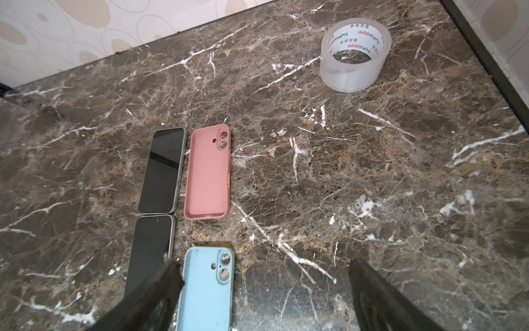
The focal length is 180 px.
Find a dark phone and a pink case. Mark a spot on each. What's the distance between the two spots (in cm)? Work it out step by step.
Dark phone: pixel (160, 187), depth ≈ 31.7 cm
Pink case: pixel (206, 205), depth ≈ 29.4 cm
Offset across the image ≈ 8.9 cm
Depth offset = 31.7 - 29.4 = 2.3 cm
Straight-line distance = √(offset across the image² + depth offset²) = √(8.9² + 2.3²) = 9.2 cm
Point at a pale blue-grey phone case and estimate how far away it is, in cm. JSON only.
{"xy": [204, 304], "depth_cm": 24.8}
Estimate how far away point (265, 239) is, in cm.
25.9
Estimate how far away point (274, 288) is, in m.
0.238
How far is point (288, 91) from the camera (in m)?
0.330
